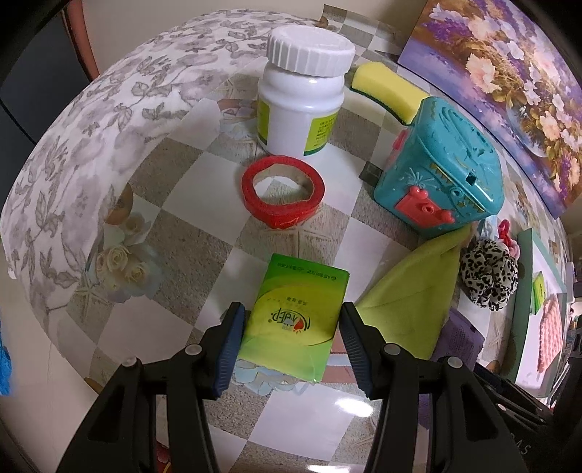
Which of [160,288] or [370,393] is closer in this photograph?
[370,393]

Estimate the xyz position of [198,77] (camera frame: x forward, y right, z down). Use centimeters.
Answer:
(19.4, -11.1, -20.9)

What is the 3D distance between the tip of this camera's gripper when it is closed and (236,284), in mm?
39

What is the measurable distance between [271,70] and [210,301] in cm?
15.0

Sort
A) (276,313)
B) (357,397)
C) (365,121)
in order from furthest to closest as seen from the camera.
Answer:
(365,121) → (357,397) → (276,313)

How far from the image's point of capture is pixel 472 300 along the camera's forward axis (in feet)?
0.529

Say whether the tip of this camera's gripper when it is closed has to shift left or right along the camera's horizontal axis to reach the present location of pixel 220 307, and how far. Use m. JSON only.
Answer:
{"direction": "left", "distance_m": 0.045}

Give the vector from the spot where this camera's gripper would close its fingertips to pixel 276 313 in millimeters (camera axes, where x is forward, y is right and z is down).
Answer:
(-20, -7, -2)

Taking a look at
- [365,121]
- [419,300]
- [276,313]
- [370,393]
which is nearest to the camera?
[370,393]

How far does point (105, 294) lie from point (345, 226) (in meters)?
0.196

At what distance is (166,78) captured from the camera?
19.2cm

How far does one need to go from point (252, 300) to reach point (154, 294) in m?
0.071

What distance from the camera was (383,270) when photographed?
159 millimetres

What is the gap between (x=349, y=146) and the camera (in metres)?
0.186

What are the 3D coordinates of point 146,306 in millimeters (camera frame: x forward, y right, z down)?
(131, -102, 40)

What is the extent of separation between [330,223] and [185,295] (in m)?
0.115

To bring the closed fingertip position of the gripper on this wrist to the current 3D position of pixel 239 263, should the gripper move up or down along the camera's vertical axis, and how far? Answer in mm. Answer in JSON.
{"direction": "up", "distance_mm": 26}

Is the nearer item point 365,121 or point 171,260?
point 171,260

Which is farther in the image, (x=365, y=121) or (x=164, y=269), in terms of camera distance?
(x=365, y=121)

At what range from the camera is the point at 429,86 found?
260 millimetres

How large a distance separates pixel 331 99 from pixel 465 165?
8.9 cm

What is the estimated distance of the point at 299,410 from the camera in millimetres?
126

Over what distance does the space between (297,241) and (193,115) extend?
16.3cm

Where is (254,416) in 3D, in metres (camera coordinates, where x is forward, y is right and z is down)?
(0.121, -0.025, 0.114)

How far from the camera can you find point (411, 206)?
14.4cm

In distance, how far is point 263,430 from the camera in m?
0.117

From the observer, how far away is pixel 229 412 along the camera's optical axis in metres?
0.119
